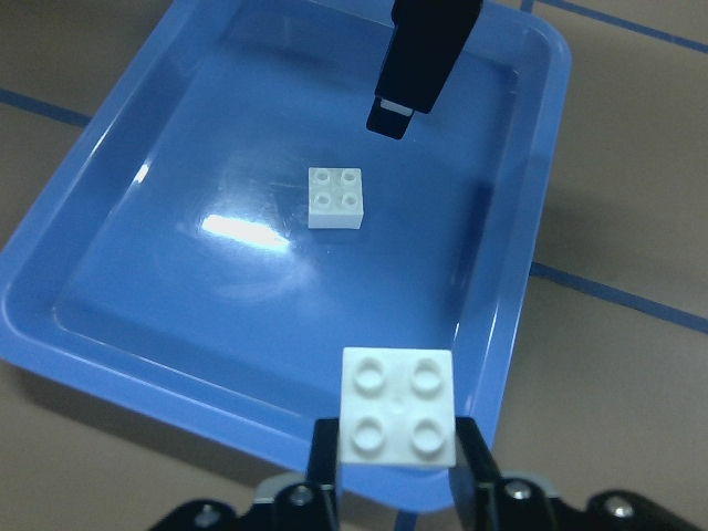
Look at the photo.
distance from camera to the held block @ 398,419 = 5.5 inches
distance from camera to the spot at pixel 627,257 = 13.0 inches
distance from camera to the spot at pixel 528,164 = 12.4 inches
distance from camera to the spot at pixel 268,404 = 10.8 inches
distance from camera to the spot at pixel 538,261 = 12.7 inches
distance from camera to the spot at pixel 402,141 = 13.7 inches
